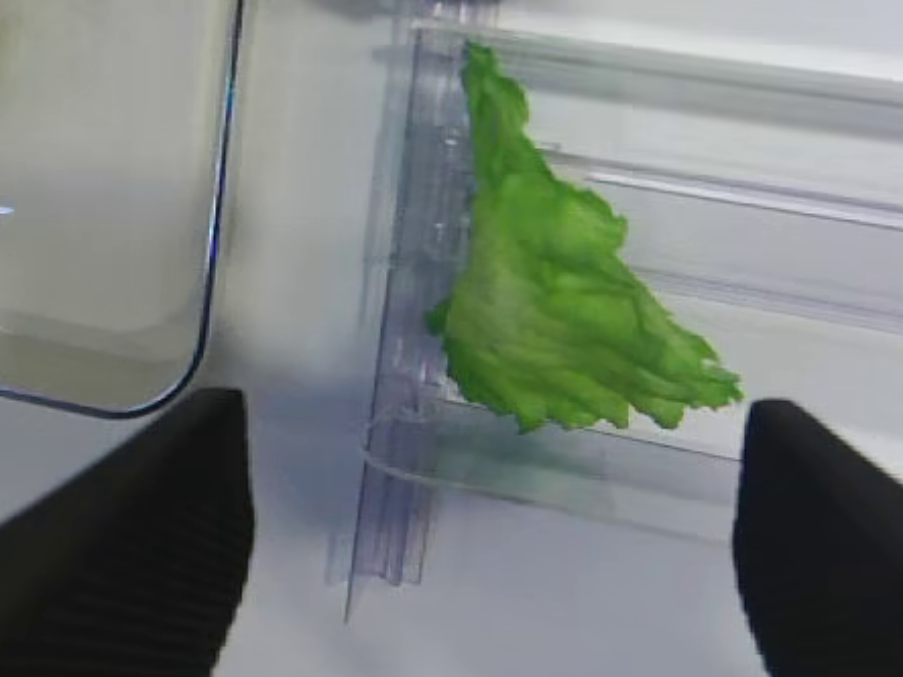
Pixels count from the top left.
**Question:** A vertical line starts at the photo's centre and slides sideways. To cross the tray located at (x=35, y=226) before reaching a side edge, which way should it slide, left or right?
Options: left | right
**Answer:** left

**Question:** Which way should I slide the crop box to centre the tray located at (x=35, y=226), right or left?
Options: left | right
**Answer:** left

